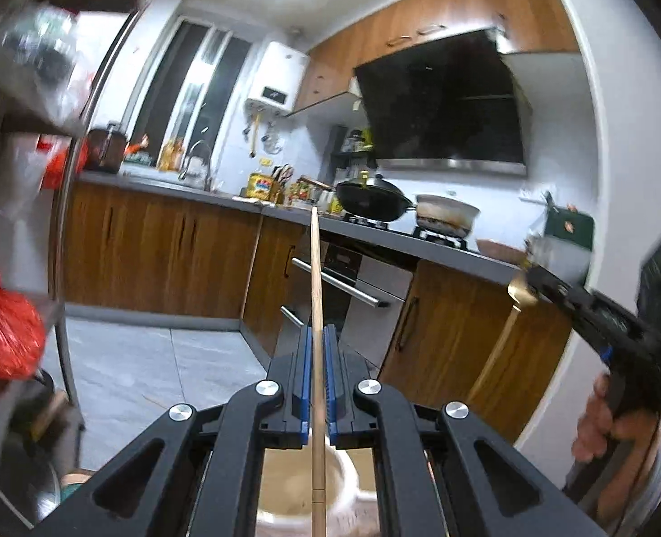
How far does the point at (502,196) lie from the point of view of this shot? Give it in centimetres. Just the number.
100.7

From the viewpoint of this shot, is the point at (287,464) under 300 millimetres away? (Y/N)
Y

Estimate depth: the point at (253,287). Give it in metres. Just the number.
1.529

